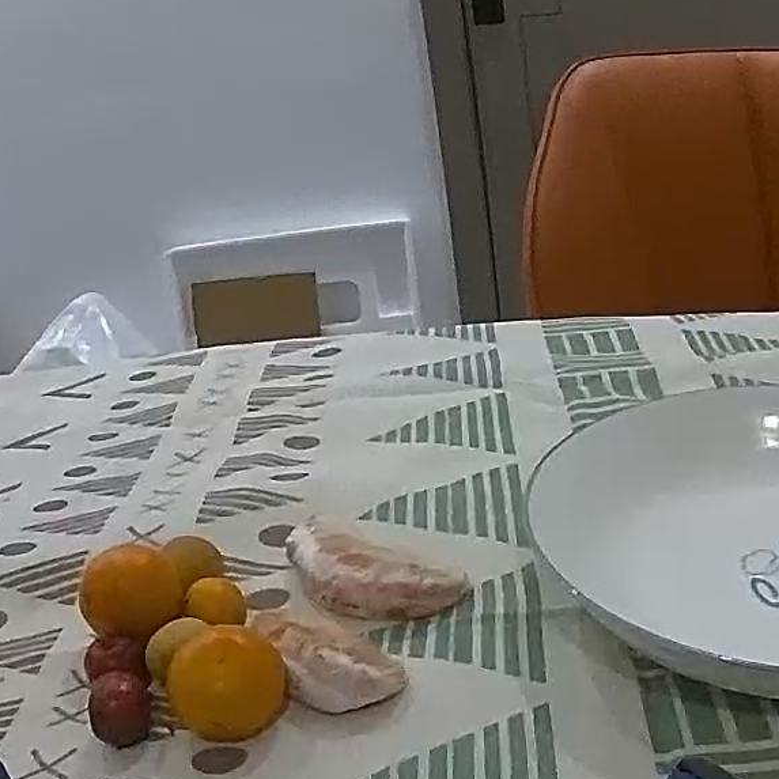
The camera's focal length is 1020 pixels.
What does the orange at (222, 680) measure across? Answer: 4.0cm
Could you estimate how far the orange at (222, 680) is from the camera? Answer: 32.7cm
